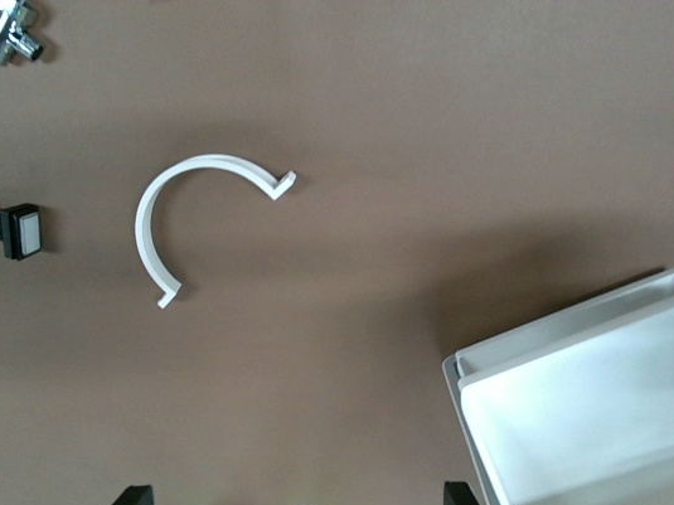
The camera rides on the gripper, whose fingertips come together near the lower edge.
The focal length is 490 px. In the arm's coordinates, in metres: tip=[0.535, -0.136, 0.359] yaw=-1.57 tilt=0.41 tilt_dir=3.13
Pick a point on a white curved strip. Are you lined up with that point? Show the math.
White curved strip: at (241, 166)
Spot straight below the gripper: (322, 196)
Offset right in the picture ≈ -0.073 m
Offset up in the picture ≈ 0.035 m
Picture right, in the arm's axes = (cos(yaw), sin(yaw)) = (cos(-1.57), sin(-1.57)) = (0.001, -1.000)
Picture up, in the arm's axes = (-sin(yaw), cos(yaw)) = (1.000, 0.001)
Move = offset right × picture right + offset up × picture up = -0.073 × (0.001, -1.000) + 0.035 × (1.000, 0.001) = (0.035, 0.073) m
Goal = tip + move = (0.535, -0.136) + (0.035, 0.073) = (0.570, -0.063) m
Distance to move = √(0.035² + 0.073²) = 0.081 m
Lined up (within 0.02 m)? 0.081 ≥ 0.02, so no
